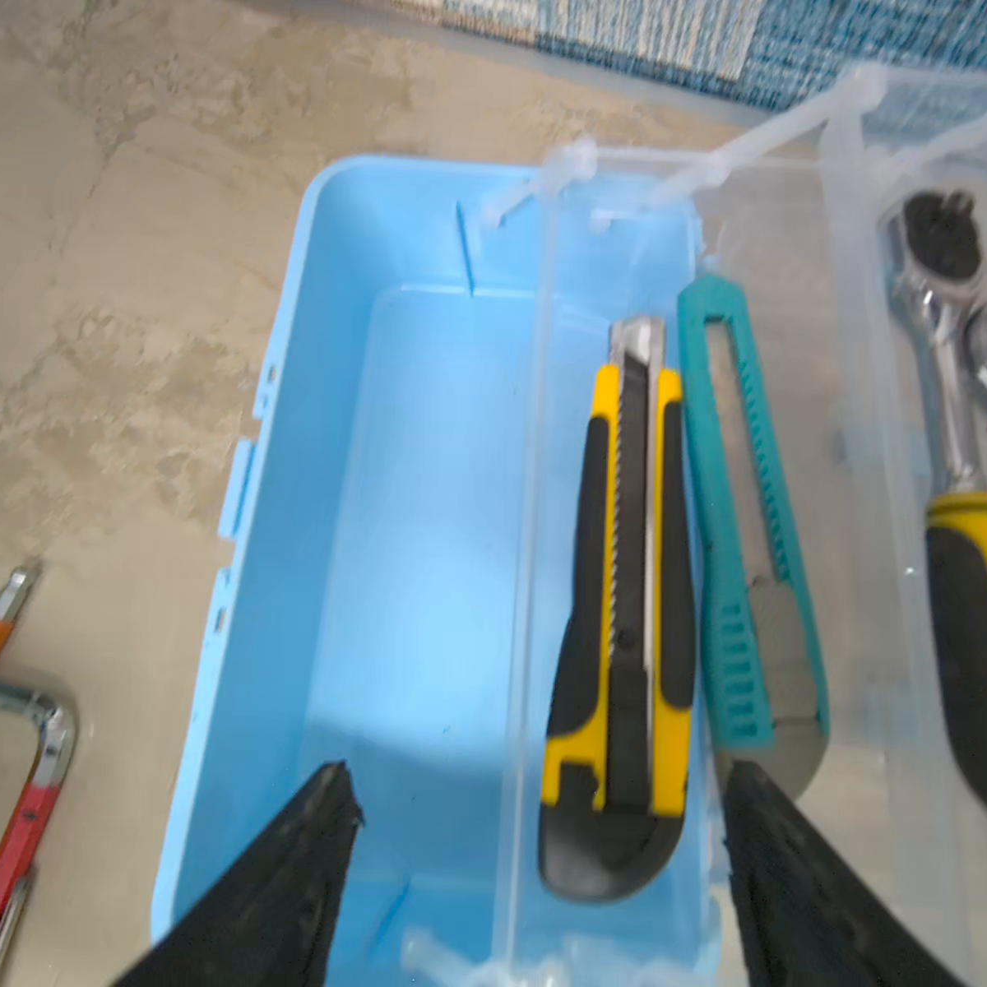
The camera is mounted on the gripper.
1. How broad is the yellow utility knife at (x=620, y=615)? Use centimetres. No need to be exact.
3 cm
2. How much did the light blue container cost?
The photo doesn't show its price, so I can't tell.
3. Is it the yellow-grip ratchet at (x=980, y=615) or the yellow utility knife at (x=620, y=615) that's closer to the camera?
the yellow-grip ratchet
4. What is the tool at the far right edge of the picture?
A ratchet wrench
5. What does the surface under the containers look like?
Beige with mottled, stone-like brown patches
